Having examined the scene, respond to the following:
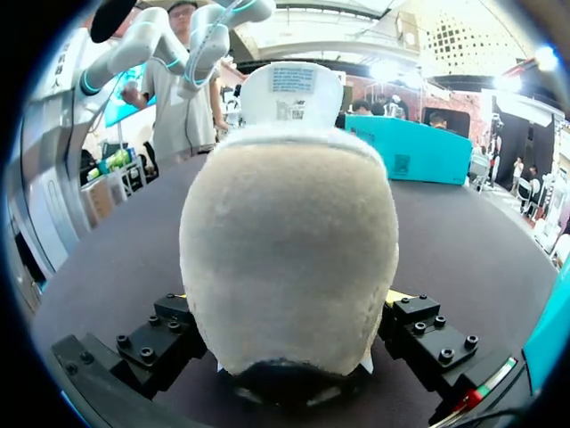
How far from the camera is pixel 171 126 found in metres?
0.691

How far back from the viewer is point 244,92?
0.109 metres

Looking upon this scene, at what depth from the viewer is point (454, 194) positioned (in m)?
0.324

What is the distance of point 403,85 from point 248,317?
6786 mm

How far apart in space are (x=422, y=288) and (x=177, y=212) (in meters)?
0.343

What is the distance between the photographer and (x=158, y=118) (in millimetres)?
654

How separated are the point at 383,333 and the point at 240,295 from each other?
0.076 m

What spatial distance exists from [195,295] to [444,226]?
1.000 ft

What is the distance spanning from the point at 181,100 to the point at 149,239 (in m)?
0.860

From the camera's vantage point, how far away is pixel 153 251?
179 millimetres

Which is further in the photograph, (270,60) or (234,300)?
(270,60)

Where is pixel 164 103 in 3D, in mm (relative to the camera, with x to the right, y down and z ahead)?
(-669, -578, 626)

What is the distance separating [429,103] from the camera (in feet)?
12.993

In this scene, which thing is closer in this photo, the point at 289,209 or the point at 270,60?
the point at 289,209

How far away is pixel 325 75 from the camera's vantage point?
4.05 inches

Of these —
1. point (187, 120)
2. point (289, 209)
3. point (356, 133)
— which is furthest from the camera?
point (187, 120)

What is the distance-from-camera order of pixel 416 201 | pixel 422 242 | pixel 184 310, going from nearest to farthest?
pixel 184 310 < pixel 422 242 < pixel 416 201

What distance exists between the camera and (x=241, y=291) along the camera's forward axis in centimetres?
4.3

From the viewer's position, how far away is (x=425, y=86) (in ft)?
12.265

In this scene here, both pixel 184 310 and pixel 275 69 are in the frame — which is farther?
pixel 275 69

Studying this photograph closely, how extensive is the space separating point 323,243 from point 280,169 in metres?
0.020

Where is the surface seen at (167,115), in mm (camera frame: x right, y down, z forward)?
(-648, -517, 661)

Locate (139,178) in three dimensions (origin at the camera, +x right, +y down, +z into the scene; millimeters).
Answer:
(-1819, -465, 1544)
